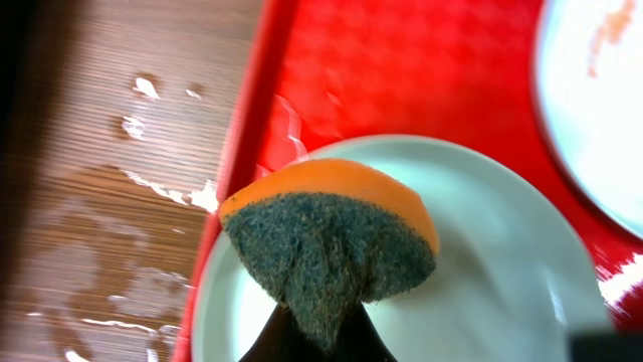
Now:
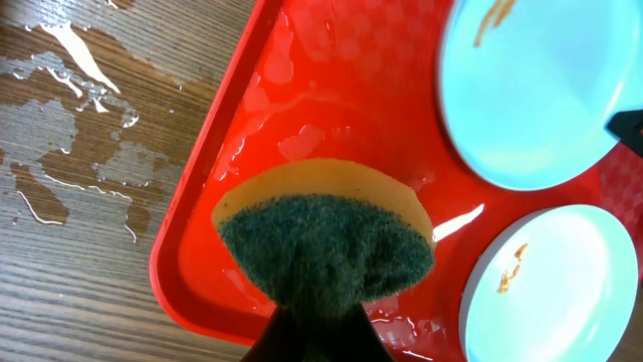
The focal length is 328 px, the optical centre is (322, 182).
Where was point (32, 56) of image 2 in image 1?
[60, 203]
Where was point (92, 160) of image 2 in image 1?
[112, 294]
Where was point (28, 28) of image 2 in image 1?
[56, 179]
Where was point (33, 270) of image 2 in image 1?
out of view
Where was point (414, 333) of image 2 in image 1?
out of view
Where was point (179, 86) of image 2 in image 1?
[184, 201]
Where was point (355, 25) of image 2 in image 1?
[363, 85]
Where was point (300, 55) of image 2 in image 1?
[306, 135]
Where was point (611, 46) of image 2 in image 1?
out of view
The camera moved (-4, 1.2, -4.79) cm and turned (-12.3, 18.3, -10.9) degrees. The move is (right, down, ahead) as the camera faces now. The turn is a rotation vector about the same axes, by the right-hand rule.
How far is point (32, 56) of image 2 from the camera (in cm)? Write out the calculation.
Same point in image 1: (60, 203)
Lens distortion: small
Corrected for the turn = (60, 203) rotated by (12.3, -18.3, 10.9) degrees = (-187, 38)
Shift in x = -187 - 32 = -219 px
Pixels from centre = -187 - 322 = -509 px
Depth = (focal length · move right - pixels from centre · move ahead) / shift = (328 · (-4) - (-509) · (-4.79)) / (-219) = (-1312 - 2438.11) / (-219) = -3750.11 / (-219) = 17.1 cm
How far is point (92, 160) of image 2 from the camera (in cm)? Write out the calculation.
Same point in image 1: (112, 294)
Lens distortion: small
Corrected for the turn = (112, 294) rotated by (12.3, -18.3, 10.9) degrees = (-84, 179)
Shift in x = -84 - 92 = -176 px
Pixels from centre = -84 - 322 = -406 px
Depth = (focal length · move right - pixels from centre · move ahead) / shift = (328 · (-4) - (-406) · (-4.79)) / (-176) = (-1312 - 1944.74) / (-176) = -3256.74 / (-176) = 18.5 cm
